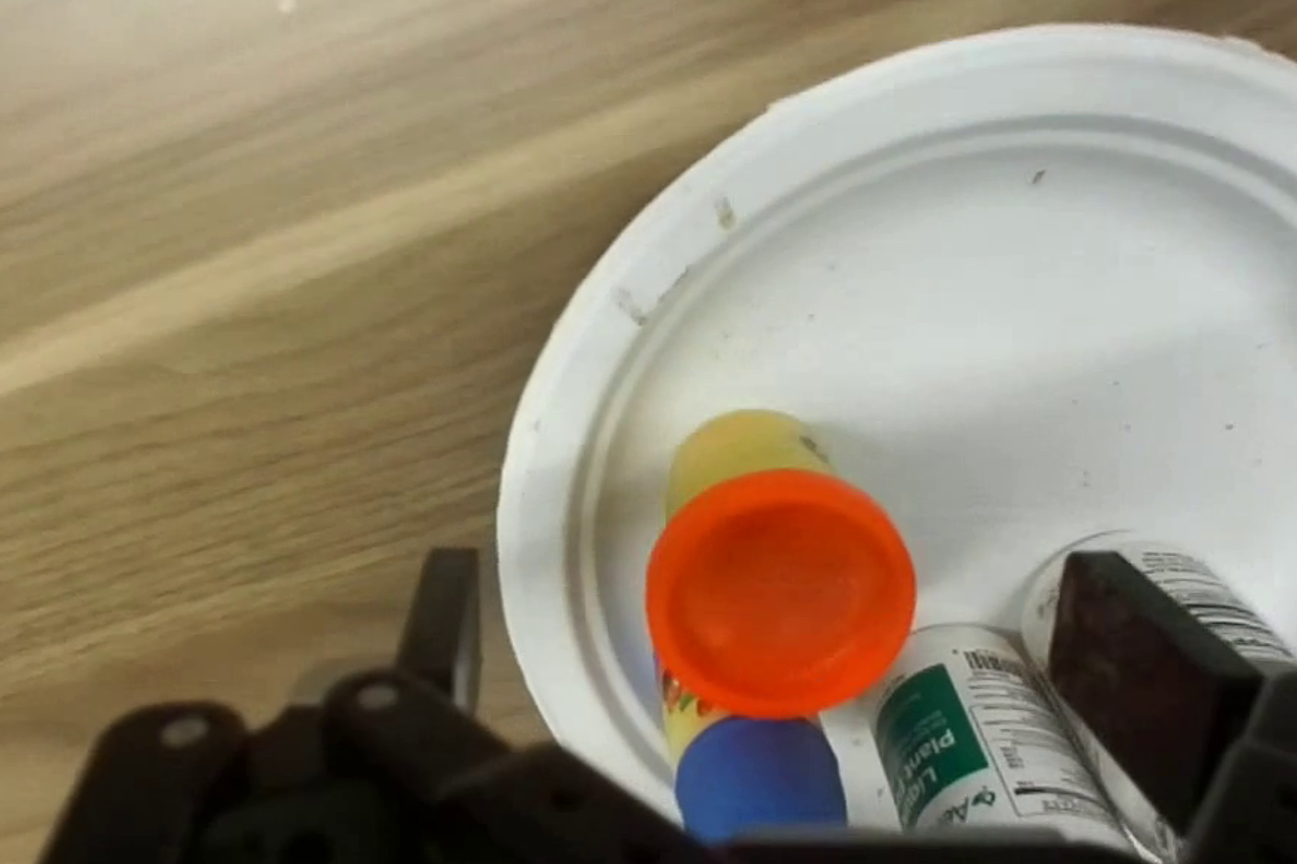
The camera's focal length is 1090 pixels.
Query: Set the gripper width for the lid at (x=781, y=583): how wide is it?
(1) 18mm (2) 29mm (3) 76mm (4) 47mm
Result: (4)
